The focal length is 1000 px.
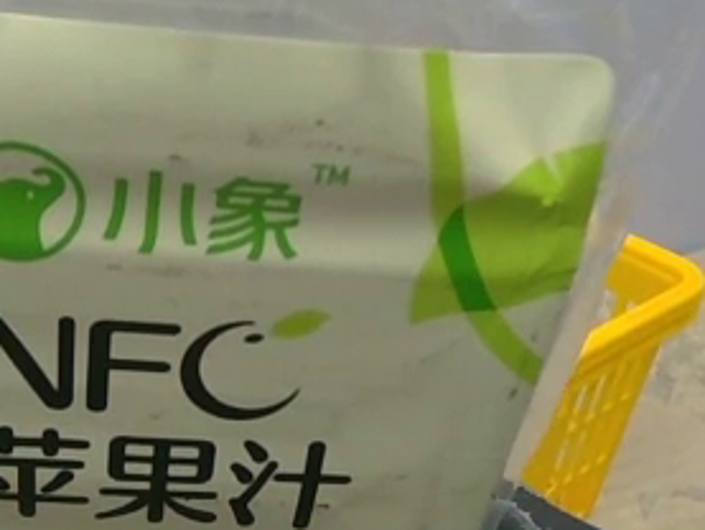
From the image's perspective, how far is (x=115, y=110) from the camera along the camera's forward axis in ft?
0.228

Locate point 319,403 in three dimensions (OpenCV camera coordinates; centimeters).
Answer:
(-0.3, 1.2, 8.5)

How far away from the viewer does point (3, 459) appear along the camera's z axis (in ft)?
0.272

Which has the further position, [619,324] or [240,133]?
[619,324]

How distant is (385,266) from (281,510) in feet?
0.088

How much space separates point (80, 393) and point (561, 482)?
55.6cm

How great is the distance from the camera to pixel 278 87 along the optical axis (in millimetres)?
72

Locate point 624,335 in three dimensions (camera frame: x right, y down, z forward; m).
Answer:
(0.136, 0.036, 0.530)

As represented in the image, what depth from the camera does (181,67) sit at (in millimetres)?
70

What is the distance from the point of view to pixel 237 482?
88 millimetres

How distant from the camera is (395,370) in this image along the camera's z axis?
85 mm

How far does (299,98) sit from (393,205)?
1.1 cm

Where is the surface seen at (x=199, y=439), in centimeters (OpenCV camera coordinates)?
(-1.3, 1.5, 8.5)

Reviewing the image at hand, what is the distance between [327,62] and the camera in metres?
0.073

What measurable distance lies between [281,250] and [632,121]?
0.850 metres

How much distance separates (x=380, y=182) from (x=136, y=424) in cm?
2.9

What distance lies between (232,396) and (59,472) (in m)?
0.017

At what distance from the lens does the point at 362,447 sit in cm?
8.8

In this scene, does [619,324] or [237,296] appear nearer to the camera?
[237,296]

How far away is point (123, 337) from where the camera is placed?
0.079 meters
